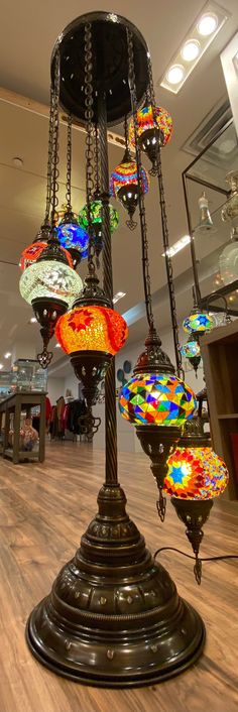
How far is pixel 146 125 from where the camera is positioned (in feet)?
3.59

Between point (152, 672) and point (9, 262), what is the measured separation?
449 centimetres

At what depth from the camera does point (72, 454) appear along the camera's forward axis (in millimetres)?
5387

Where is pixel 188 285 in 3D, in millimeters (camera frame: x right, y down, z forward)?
(1101, -1117, 5145)

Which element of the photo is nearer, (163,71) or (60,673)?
(60,673)

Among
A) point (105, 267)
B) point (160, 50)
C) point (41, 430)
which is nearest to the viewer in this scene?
point (105, 267)

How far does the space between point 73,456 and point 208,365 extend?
3649mm

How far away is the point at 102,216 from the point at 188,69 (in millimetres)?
1948

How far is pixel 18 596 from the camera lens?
2.43 feet

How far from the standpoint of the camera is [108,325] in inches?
21.0

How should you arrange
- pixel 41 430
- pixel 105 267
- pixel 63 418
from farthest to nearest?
pixel 63 418 → pixel 41 430 → pixel 105 267

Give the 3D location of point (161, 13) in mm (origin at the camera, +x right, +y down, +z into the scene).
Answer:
(225, -1798, 1695)

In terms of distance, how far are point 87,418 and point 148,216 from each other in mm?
3168

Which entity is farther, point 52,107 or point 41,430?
point 41,430

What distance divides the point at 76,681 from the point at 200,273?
2.21 meters

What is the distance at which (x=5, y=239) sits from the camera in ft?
12.2

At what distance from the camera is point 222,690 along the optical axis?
18.0 inches

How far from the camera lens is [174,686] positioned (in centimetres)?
46

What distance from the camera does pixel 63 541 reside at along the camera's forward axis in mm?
1116

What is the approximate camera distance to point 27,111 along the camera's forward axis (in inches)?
83.0

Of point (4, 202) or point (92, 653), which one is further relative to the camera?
point (4, 202)

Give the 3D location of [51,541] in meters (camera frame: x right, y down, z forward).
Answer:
(-0.23, 0.64, 1.12)

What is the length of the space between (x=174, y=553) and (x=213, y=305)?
1614mm
